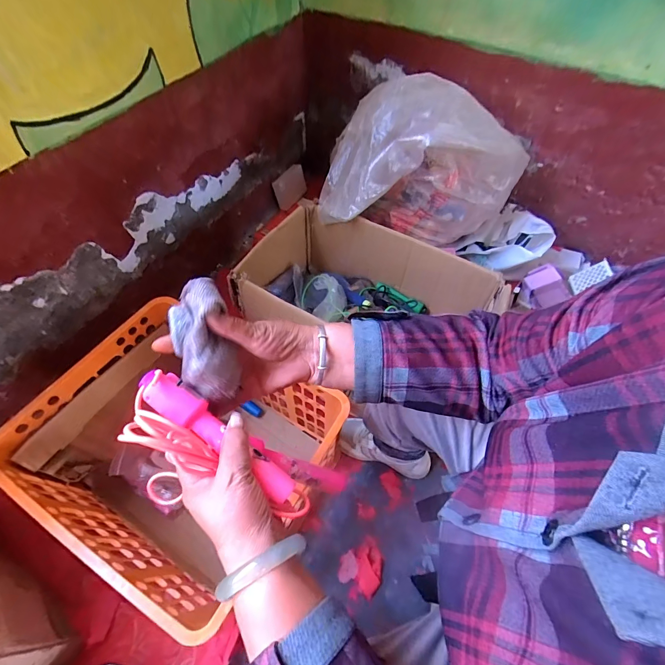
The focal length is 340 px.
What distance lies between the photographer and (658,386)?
7.55 inches

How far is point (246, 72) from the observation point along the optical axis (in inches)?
41.32

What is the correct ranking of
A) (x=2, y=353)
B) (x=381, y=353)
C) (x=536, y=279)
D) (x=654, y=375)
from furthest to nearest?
1. (x=536, y=279)
2. (x=2, y=353)
3. (x=381, y=353)
4. (x=654, y=375)

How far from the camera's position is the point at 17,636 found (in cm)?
49.3

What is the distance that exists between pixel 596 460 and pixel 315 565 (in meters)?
0.66

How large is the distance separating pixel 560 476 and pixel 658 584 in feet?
0.31

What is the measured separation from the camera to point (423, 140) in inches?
28.04

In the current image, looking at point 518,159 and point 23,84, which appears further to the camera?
point 518,159

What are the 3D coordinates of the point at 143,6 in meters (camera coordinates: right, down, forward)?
(-0.379, -0.654, 0.732)

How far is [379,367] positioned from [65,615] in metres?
0.79

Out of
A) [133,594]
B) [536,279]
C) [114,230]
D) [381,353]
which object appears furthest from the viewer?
[536,279]

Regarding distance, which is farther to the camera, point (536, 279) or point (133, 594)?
point (536, 279)

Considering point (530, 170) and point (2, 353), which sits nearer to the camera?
point (2, 353)

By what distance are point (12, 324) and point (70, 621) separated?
1.882ft

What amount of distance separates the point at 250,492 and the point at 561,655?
222mm

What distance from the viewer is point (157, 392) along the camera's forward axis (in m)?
0.30

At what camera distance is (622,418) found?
0.635 ft

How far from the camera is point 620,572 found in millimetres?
150

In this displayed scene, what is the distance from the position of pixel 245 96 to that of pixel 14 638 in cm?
132.5

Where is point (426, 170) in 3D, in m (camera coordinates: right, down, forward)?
(0.232, -0.394, 0.857)

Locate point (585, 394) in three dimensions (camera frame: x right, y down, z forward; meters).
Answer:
(0.178, 0.044, 0.234)

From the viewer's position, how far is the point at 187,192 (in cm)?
96.3

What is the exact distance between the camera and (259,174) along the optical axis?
121.7 centimetres
